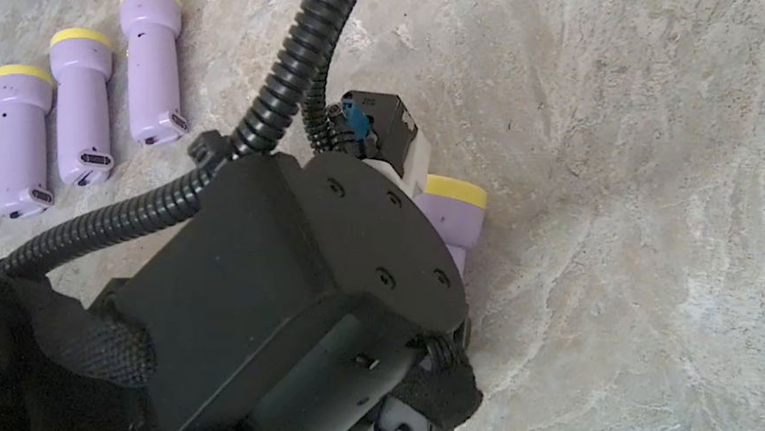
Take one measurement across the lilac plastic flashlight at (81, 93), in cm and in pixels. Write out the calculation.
Actual span ≈ 12.2 cm
Edge pixels: (80, 28), (83, 186)
Span in pixels = √((83 − 80)² + (186 − 28)²) = 158 px
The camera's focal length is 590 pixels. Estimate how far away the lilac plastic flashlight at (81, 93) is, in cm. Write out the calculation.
Distance = focal length × actual span / span in pixels = 590 × 12.2 / 158 = 45.6 cm
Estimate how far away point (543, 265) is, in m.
0.336
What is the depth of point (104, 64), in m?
0.497
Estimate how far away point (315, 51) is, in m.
0.158
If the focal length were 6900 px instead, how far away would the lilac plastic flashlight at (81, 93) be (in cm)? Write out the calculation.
Distance = focal length × actual span / span in pixels = 6900 × 12.2 / 158 = 532.8 cm
